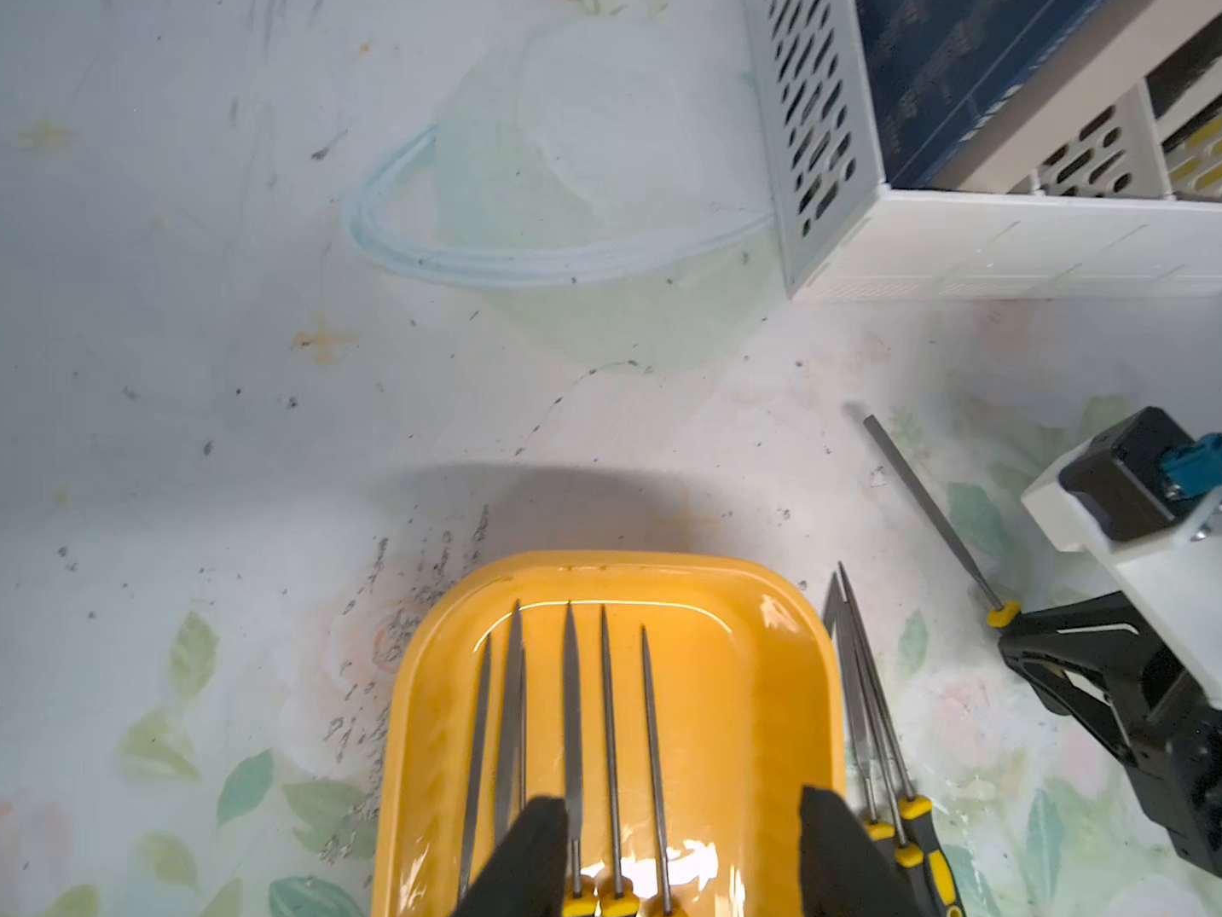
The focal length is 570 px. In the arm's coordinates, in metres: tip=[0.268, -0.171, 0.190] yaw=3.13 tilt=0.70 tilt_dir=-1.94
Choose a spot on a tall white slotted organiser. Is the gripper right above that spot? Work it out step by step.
Tall white slotted organiser: pixel (873, 239)
Going straight down, the gripper lands at: (573, 664)
Gap right in the picture ~ 0.130 m
Gap up in the picture ~ 0.185 m
Picture right, in the arm's axes = (cos(yaw), sin(yaw)) = (cos(3.13), sin(3.13)) = (-1.000, 0.012)
Picture up, in the arm's axes = (-sin(yaw), cos(yaw)) = (-0.012, -1.000)
Move = gap right * picture right + gap up * picture up = 0.130 * (-1.000, 0.012) + 0.185 * (-0.012, -1.000) = (-0.132, -0.183) m
New position = tip + move = (0.268, -0.171) + (-0.132, -0.183) = (0.136, -0.354) m
Distance to move = sqrt((-0.132)**2 + (-0.183)**2) = 0.226 m
Lined up (within 0.02 m)? 0.226 >= 0.02, so no
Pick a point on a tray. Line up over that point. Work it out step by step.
Tray: pixel (748, 687)
Going straight down, the gripper lands at: (573, 664)
Gap right in the picture ~ 0.085 m
Gap up in the picture ~ -0.013 m
Picture right, in the arm's axes = (cos(yaw), sin(yaw)) = (cos(3.13), sin(3.13)) = (-1.000, 0.012)
Picture up, in the arm's axes = (-sin(yaw), cos(yaw)) = (-0.012, -1.000)
Move = gap right * picture right + gap up * picture up = 0.085 * (-1.000, 0.012) + (-0.013) * (-0.012, -1.000) = (-0.085, 0.014) m
New position = tip + move = (0.268, -0.171) + (-0.085, 0.014) = (0.183, -0.157) m
Distance to move = sqrt((-0.085)**2 + 0.014**2) = 0.086 m
Lined up to begin with (within 0.02 m)? 0.086 >= 0.02, so no
